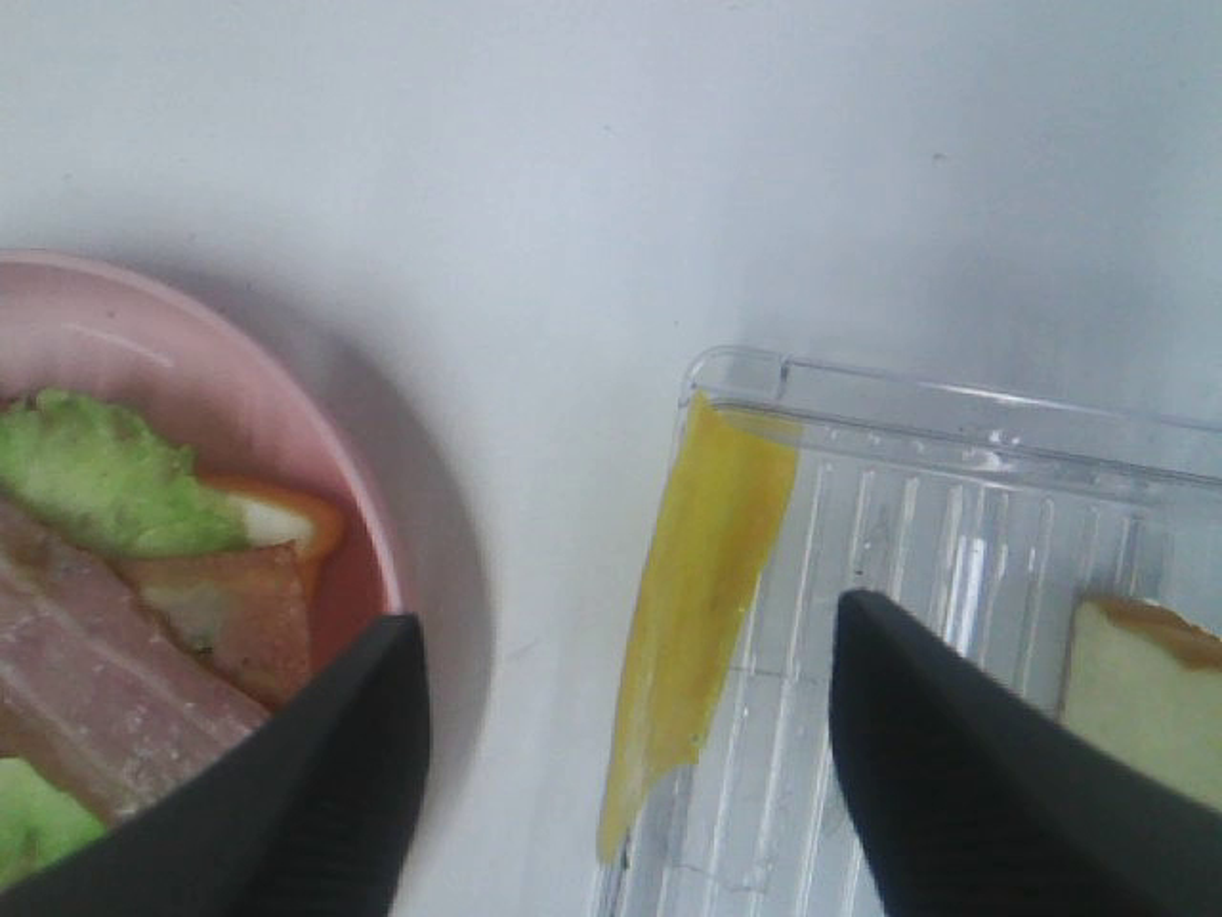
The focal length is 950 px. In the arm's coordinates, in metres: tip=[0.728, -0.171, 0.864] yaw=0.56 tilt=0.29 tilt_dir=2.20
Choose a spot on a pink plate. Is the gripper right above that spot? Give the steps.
Pink plate: pixel (86, 325)
Going straight down, the gripper lands at: (609, 503)
Gap right in the picture ≈ -0.138 m
Gap up in the picture ≈ 0.046 m
Picture right, in the arm's axes = (cos(yaw), sin(yaw)) = (cos(0.56), sin(0.56)) = (0.847, 0.531)
Picture up, in the arm's axes = (-sin(yaw), cos(yaw)) = (-0.531, 0.847)
Move = gap right * picture right + gap up * picture up = -0.138 * (0.847, 0.531) + 0.046 * (-0.531, 0.847) = (-0.141, -0.034) m
New position = tip + move = (0.728, -0.171) + (-0.141, -0.034) = (0.587, -0.205) m
Distance to move = sqrt((-0.141)^2 + (-0.034)^2) = 0.145 m
Lined up (within 0.02 m)? 0.145 >= 0.02, so no
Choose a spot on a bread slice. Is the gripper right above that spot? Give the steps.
Bread slice: pixel (1142, 679)
Going straight down, the gripper lands at: (609, 503)
Gap right in the picture ≈ 0.117 m
Gap up in the picture ≈ -0.030 m
Picture right, in the arm's axes = (cos(yaw), sin(yaw)) = (cos(0.56), sin(0.56)) = (0.847, 0.531)
Picture up, in the arm's axes = (-sin(yaw), cos(yaw)) = (-0.531, 0.847)
Move = gap right * picture right + gap up * picture up = 0.117 * (0.847, 0.531) + (-0.030) * (-0.531, 0.847) = (0.115, 0.037) m
New position = tip + move = (0.728, -0.171) + (0.115, 0.037) = (0.843, -0.134) m
Distance to move = sqrt(0.115^2 + 0.037^2) = 0.121 m
Lined up (within 0.02 m)? 0.121 >= 0.02, so no
